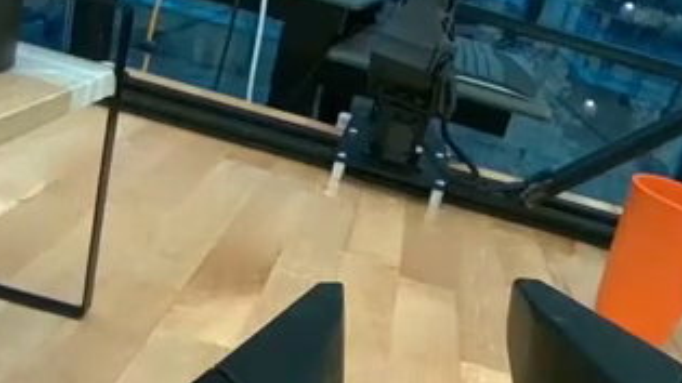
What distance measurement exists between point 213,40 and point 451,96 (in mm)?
729

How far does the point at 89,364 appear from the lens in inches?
14.85

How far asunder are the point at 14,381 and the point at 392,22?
1.658 ft

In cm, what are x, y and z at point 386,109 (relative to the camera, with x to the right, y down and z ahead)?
(4.9, -8.8, 74.9)

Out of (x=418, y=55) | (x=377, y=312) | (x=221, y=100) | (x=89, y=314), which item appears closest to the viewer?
(x=89, y=314)

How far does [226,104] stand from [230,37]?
0.375 m

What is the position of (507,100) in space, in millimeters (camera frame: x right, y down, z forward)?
(266, -145, 1109)

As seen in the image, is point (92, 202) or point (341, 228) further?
point (341, 228)

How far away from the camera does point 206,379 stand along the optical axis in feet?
0.241

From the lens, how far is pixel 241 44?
1.183 meters

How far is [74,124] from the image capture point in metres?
0.699

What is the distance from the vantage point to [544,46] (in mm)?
3767

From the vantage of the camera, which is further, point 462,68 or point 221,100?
point 462,68

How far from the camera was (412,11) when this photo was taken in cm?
71.1

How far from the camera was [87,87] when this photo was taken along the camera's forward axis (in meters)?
0.329

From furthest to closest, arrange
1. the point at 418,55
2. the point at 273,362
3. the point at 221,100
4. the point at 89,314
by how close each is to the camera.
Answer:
the point at 221,100 > the point at 418,55 > the point at 89,314 > the point at 273,362

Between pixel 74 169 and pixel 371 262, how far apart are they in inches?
10.39

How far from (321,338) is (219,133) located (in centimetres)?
72.3

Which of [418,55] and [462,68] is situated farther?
[462,68]

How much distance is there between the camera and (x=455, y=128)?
1135 millimetres

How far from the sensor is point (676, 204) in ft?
1.698

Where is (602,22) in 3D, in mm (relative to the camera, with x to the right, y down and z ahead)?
(1411, -909, 3725)

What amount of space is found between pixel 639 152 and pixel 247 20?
663 millimetres
